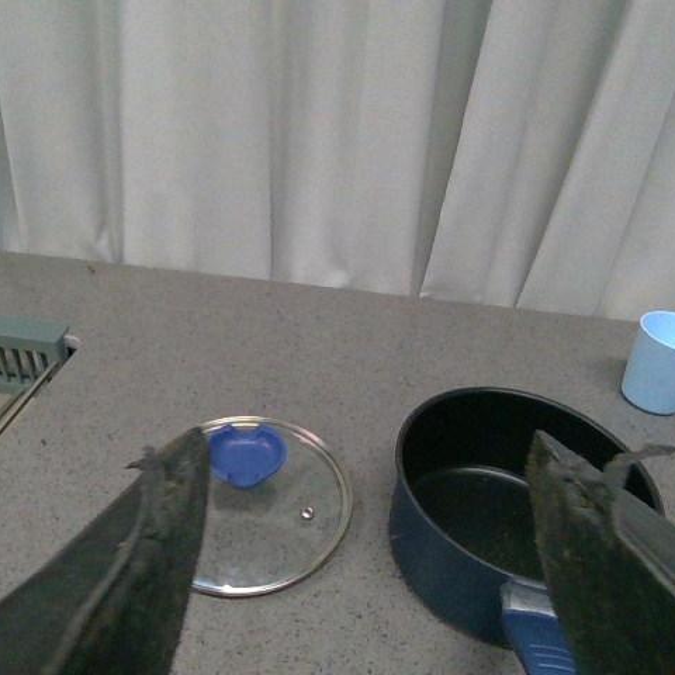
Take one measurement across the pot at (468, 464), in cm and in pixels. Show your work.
Actual size ≈ 17.7 cm
Edges: (453, 624), (529, 393)
Size in the image = √((529 - 453)² + (624 - 393)²) = 243 px
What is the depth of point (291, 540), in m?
0.410
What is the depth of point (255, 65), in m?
0.601
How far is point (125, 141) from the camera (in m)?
0.668
